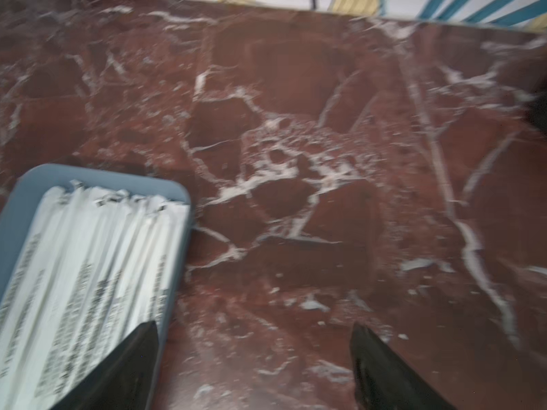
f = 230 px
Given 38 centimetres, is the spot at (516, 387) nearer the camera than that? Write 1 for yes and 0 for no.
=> 1
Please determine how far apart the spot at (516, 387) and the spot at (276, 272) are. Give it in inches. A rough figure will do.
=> The segment joining the spot at (516, 387) and the spot at (276, 272) has a length of 9 inches.
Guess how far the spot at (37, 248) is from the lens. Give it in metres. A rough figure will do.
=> From the viewpoint of this photo, the spot at (37, 248) is 0.23 metres away.
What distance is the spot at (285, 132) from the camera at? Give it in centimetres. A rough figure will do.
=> The z-distance from the camera to the spot at (285, 132) is 31 centimetres.
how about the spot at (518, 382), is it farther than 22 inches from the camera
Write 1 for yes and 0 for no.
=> 0
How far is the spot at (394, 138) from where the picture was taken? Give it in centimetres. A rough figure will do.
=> From the lens, the spot at (394, 138) is about 31 centimetres away.
